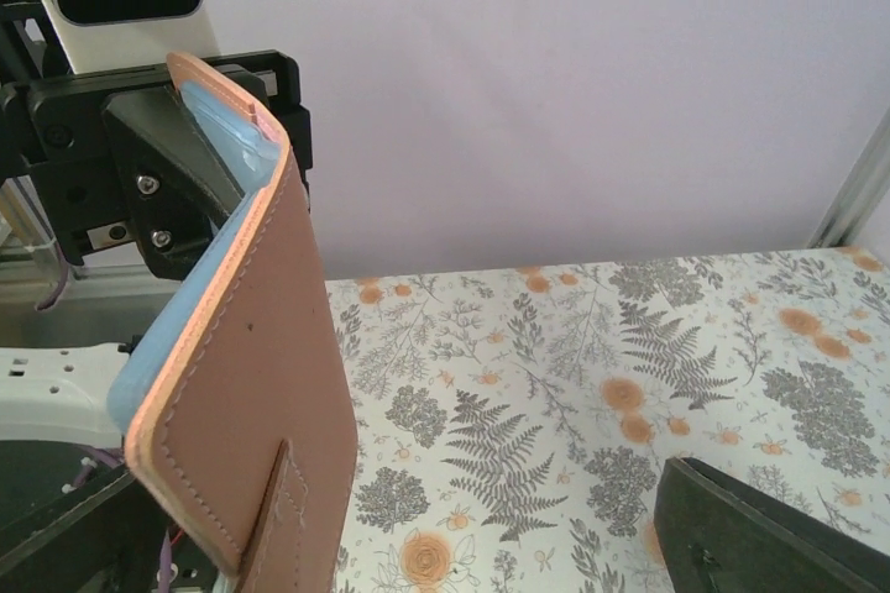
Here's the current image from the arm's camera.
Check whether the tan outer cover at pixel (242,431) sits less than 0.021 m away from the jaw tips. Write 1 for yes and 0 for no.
0
